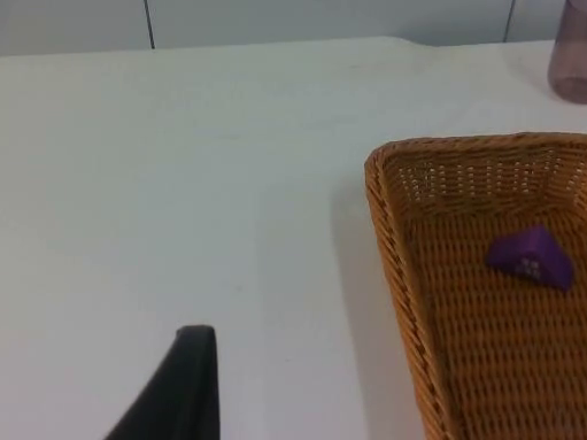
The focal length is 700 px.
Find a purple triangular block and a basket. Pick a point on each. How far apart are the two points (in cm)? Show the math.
Purple triangular block: pixel (530, 253), depth ≈ 51.6 cm
Basket: pixel (501, 347), depth ≈ 48.9 cm
Difference across the image ≈ 6.9 cm
Depth difference = 51.6 - 48.9 = 2.7 cm
Total distance = sqrt(difference across the image^2 + depth difference^2) = sqrt(6.9^2 + 2.7^2) = 7.4 cm
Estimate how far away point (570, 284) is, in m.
0.525
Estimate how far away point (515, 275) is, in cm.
53.4
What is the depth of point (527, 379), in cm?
46.8
